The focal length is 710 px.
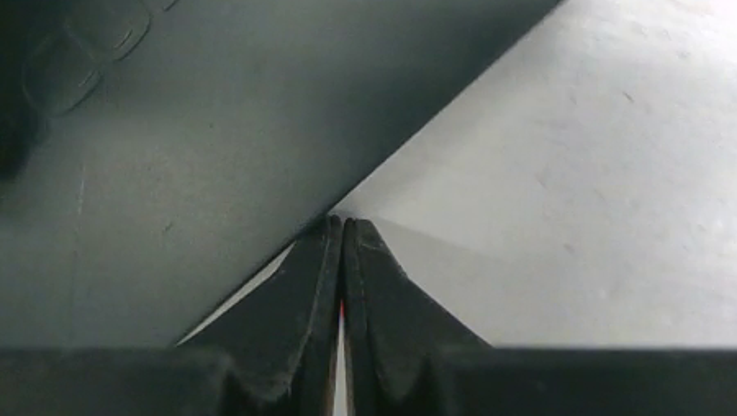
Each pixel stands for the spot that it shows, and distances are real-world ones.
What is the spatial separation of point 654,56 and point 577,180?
2.9 centimetres

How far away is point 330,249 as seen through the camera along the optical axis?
12.1 cm

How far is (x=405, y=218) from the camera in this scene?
0.493 ft

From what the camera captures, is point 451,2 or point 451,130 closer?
point 451,2

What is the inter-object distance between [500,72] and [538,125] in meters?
0.013

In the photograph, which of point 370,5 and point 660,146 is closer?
point 370,5

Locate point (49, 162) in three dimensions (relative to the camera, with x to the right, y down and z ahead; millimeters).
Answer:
(-58, -8, 127)

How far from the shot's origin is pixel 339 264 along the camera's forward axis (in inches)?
4.61

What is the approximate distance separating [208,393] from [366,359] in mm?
45

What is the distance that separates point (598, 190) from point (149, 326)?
0.301 feet

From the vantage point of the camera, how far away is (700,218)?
0.477 ft

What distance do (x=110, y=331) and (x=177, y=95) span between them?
0.154 feet

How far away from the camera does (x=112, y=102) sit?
12.3 cm

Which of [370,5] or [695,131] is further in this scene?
[695,131]

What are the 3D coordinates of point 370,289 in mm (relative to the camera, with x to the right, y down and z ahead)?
(0, 11, 102)

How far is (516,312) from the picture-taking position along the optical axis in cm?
15.4

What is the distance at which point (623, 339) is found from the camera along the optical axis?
0.503 feet

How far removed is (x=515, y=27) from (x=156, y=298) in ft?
0.264

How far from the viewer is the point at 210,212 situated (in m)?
0.127

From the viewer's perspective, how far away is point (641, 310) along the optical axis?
0.497 feet

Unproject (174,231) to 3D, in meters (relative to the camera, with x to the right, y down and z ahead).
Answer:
(-0.035, 0.004, 0.129)
